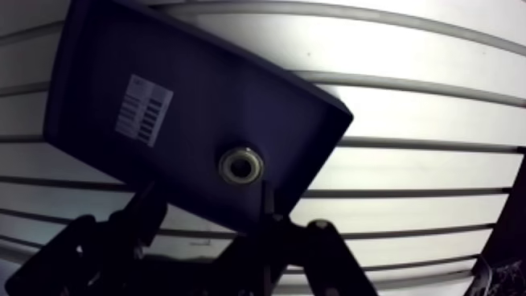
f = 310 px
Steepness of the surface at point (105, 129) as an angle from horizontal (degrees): 2
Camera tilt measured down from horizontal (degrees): 64
